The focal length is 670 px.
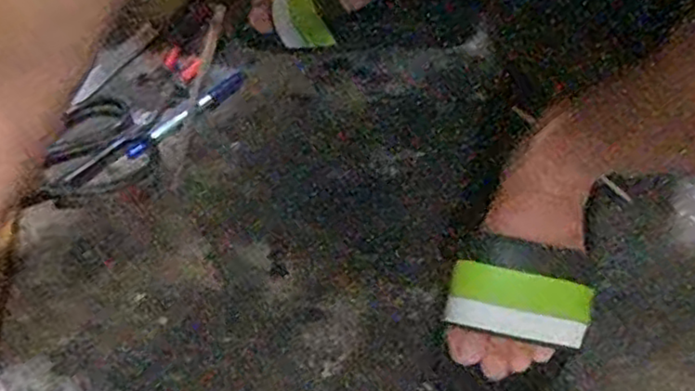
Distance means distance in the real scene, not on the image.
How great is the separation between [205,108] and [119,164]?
0.325 feet

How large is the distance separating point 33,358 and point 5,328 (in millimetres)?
34

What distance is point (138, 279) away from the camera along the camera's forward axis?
551 mm

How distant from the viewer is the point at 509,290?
49.8cm

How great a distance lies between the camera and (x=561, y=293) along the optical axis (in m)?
0.500

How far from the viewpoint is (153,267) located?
1.832ft

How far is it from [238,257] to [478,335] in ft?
0.688

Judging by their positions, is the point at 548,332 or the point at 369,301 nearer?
the point at 548,332

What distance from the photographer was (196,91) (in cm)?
65.6

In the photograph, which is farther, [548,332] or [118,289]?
[118,289]

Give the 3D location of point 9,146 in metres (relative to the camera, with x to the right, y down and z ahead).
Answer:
(-0.157, -0.023, 0.318)

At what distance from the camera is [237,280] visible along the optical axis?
552 mm

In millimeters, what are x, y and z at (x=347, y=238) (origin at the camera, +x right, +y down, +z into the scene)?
(1, 36, 568)

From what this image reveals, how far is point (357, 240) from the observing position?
0.564m

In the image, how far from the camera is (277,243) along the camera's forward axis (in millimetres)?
571

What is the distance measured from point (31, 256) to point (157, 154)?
139 mm

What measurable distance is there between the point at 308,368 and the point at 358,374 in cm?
3.8

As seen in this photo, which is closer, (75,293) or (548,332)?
(548,332)

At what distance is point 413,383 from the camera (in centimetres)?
49.4

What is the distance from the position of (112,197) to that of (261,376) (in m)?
0.212

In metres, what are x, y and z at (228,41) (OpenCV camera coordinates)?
(-0.118, -0.153, 0.677)
